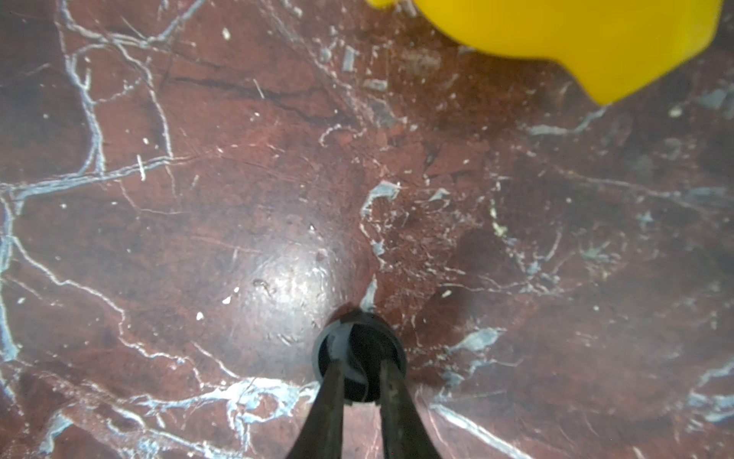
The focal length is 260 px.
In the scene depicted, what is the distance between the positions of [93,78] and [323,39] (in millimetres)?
91

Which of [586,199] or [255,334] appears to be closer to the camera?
[586,199]

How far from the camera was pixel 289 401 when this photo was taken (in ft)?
0.371

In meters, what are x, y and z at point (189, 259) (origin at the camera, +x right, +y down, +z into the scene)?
(-0.071, 0.013, 0.107)

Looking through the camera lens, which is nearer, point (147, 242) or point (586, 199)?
point (586, 199)

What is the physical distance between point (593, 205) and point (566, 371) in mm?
58

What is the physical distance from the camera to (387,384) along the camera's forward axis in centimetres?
8.2

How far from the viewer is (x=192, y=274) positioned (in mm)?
108

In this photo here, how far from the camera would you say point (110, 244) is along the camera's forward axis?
110 millimetres

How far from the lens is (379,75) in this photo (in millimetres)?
87

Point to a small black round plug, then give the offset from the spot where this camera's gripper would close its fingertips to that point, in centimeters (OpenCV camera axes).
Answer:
[364, 333], offset (0.1, -1.2, 0.5)

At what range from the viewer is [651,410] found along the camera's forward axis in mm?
96

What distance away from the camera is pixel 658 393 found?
94 mm

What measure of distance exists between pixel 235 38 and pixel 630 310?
0.539 feet

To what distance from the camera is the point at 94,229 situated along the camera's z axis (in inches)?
4.33

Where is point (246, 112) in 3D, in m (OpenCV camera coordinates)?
(-0.042, -0.038, 0.094)

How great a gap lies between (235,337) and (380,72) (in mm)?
113
